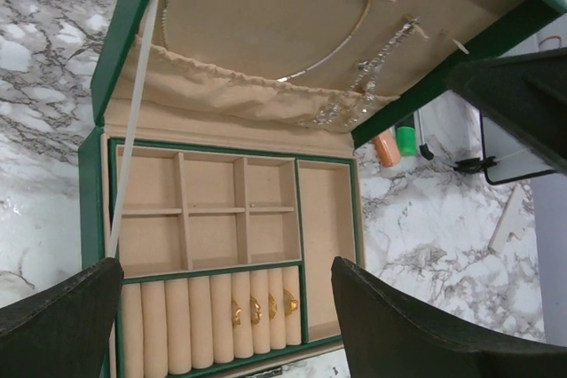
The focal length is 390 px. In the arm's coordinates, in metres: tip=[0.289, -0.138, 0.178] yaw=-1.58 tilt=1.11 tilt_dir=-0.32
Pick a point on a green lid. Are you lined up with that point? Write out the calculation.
Green lid: at (405, 132)
Going straight down, the gripper lands at: (136, 269)
Offset right in the picture ≈ 0.338 m
Offset up in the picture ≈ 0.171 m
Picture right, in the arm's axes = (cos(yaw), sin(yaw)) = (cos(-1.58), sin(-1.58)) = (-0.009, -1.000)
Picture up, in the arm's axes = (-sin(yaw), cos(yaw)) = (1.000, -0.009)
Move = offset right × picture right + offset up × picture up = 0.338 × (-0.009, -1.000) + 0.171 × (1.000, -0.009) = (0.168, -0.340) m
Target = tip + move = (0.289, -0.138) + (0.168, -0.340) = (0.457, -0.478) m
Length of the move = √(0.168² + (-0.340)²) = 0.379 m
Lined up (within 0.02 m)? 0.379 ≥ 0.02, so no
